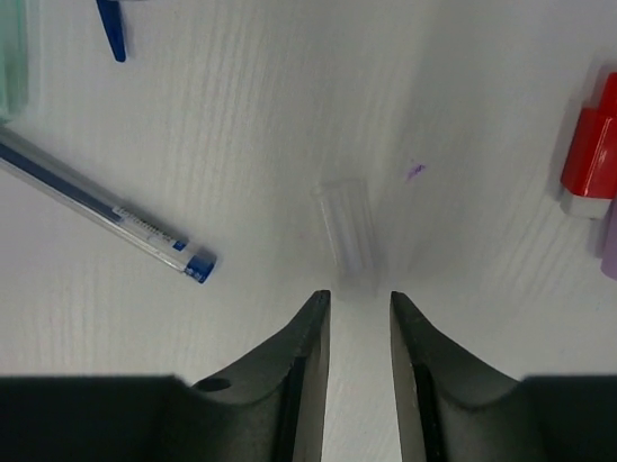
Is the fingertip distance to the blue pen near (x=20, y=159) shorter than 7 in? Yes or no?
Yes.
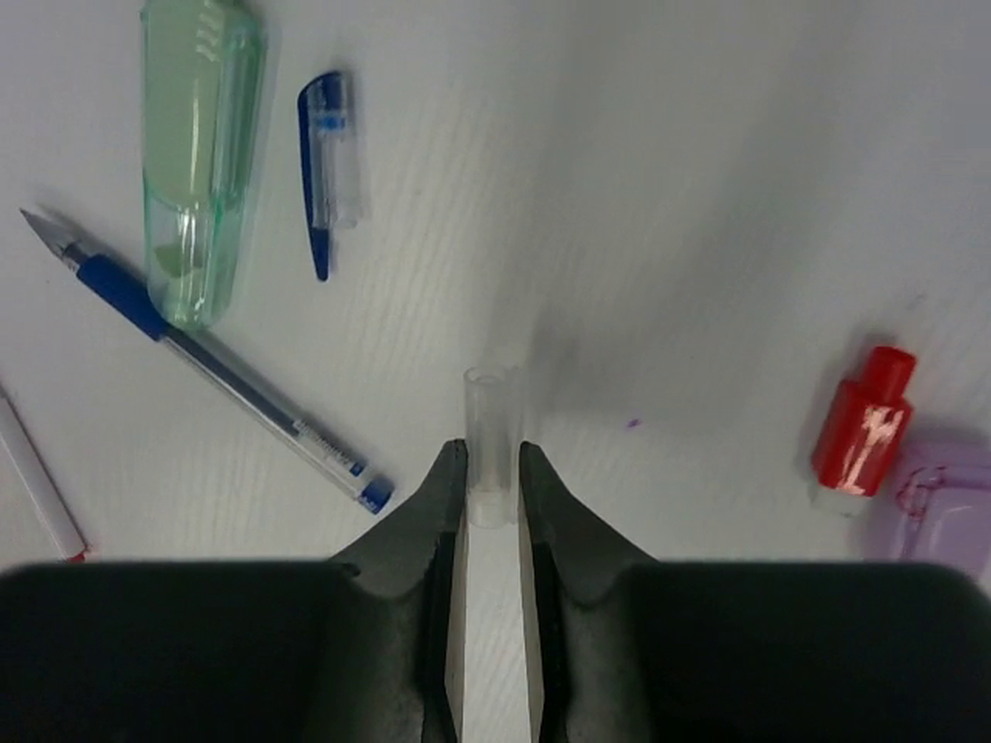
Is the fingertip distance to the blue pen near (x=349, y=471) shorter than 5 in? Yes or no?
Yes.
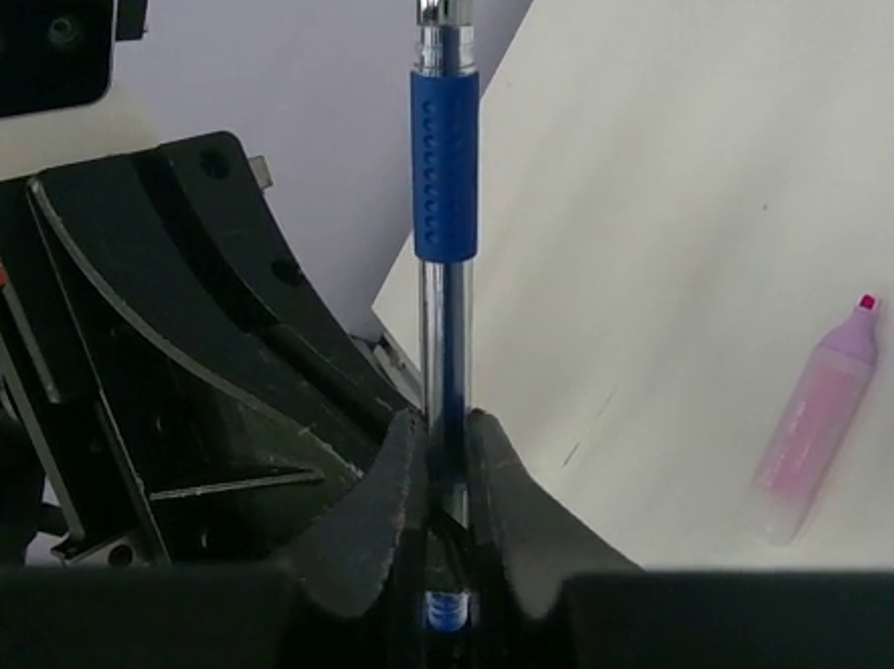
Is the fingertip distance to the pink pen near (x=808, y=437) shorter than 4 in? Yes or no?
No.
